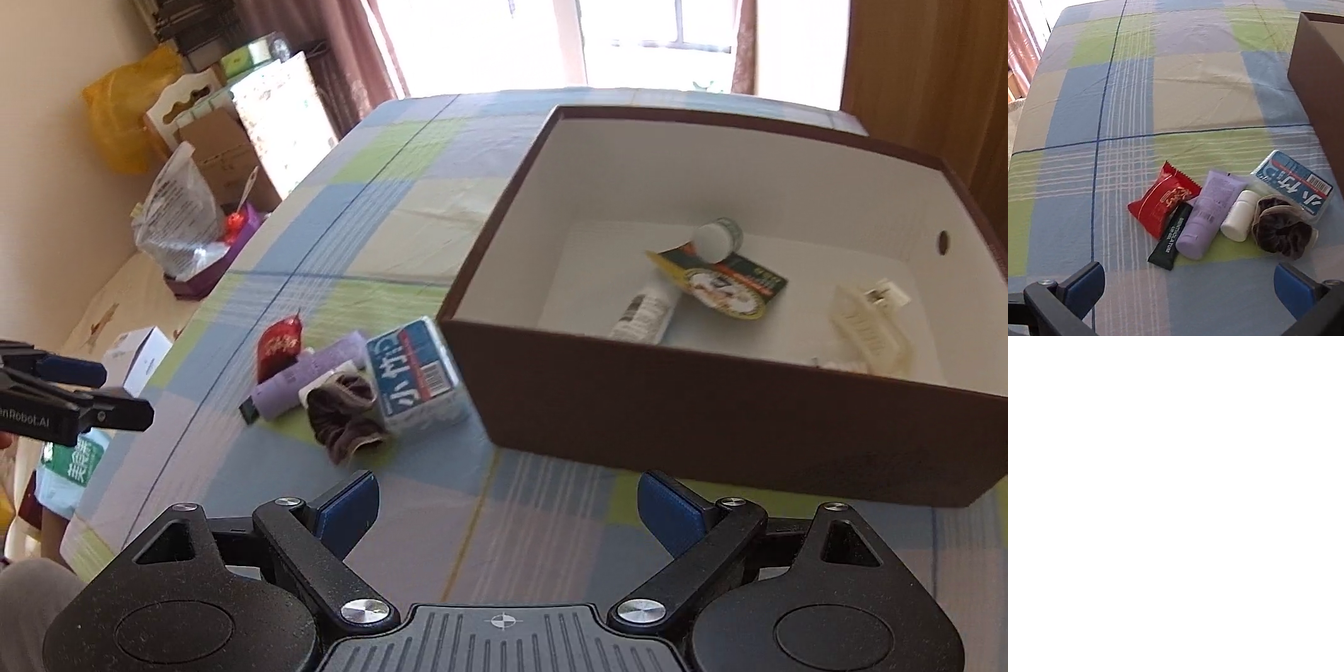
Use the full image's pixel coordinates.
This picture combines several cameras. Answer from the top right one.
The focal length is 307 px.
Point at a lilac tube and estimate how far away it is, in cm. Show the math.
Pixel: (1210, 213)
Edge pixels: (1193, 203), (1222, 221)
Apparent size = √((1222 − 1193)² + (221 − 203)²) = 34 px
Physical size ≈ 3.5 cm
Depth = focal length × physical size / apparent size = 307 × 3.5 / 34 = 31.6 cm
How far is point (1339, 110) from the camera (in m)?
0.31
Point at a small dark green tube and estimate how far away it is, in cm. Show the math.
Pixel: (1170, 237)
Edge pixels: (1158, 266), (1189, 204)
Apparent size = √((1189 − 1158)² + (266 − 204)²) = 69 px
Physical size ≈ 6.9 cm
Depth = focal length × physical size / apparent size = 307 × 6.9 / 69 = 30.7 cm
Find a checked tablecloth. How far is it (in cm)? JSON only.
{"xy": [1130, 103], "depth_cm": 41.2}
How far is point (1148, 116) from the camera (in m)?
0.40
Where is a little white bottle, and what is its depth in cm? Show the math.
Pixel: (1240, 210)
Edge pixels: (1229, 239), (1256, 192)
Apparent size = √((1256 − 1229)² + (239 − 192)²) = 54 px
Physical size ≈ 5.4 cm
Depth = focal length × physical size / apparent size = 307 × 5.4 / 54 = 30.7 cm
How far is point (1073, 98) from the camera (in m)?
0.42
